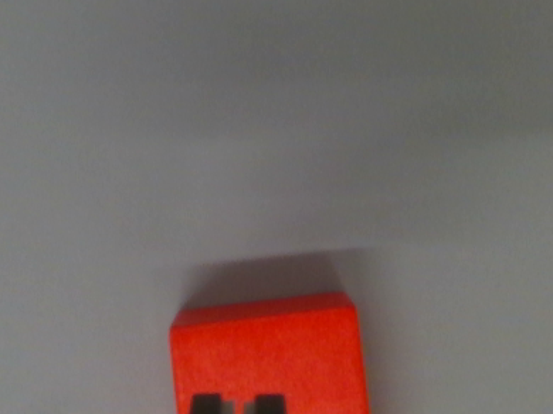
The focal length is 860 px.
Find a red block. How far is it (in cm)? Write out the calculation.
Position in the image: (270, 376)
Edge pixels: (178, 396), (363, 375)
Size in pixels = √((363 − 178)² + (396 − 375)²) = 186 px
Actual size ≈ 4.3 cm
Depth = focal length × actual size ÷ size in pixels = 860 × 4.3 ÷ 186 = 19.9 cm
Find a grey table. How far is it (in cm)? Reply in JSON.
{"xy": [207, 36], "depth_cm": 22.2}
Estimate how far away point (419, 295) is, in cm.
22.1
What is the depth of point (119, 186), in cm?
22.1
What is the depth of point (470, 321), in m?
0.221
